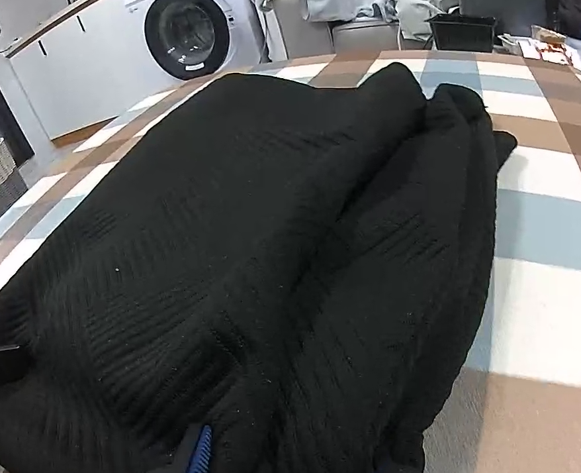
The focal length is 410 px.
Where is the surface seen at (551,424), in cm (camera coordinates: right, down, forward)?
(9.3, 5.9, 10.9)

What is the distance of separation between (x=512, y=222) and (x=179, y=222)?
180mm

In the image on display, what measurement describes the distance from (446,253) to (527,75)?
420 millimetres

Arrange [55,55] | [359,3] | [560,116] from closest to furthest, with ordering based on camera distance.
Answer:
[560,116]
[359,3]
[55,55]

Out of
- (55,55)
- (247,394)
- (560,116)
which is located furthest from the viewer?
(55,55)

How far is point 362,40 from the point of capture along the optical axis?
1.545 m

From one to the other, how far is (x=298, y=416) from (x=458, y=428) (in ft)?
0.196

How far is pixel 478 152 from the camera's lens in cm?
21.5

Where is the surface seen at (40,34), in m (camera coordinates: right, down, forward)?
(-1.755, -1.624, 2.307)

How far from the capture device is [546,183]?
0.227 metres

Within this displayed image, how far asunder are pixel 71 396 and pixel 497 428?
16.9 centimetres

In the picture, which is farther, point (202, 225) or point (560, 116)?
point (560, 116)

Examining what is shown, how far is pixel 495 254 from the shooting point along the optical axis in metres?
0.185

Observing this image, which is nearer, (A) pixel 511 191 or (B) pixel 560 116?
(A) pixel 511 191

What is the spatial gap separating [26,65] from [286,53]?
2266 mm

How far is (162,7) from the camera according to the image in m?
1.884

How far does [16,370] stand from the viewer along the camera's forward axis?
0.159 meters

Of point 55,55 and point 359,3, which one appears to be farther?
point 55,55

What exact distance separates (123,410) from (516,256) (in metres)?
0.190

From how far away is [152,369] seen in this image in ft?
0.435

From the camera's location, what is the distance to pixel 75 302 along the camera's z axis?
0.175 metres

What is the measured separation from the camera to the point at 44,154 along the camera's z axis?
2956 millimetres

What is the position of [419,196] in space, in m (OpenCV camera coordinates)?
(0.056, -0.019, 0.173)
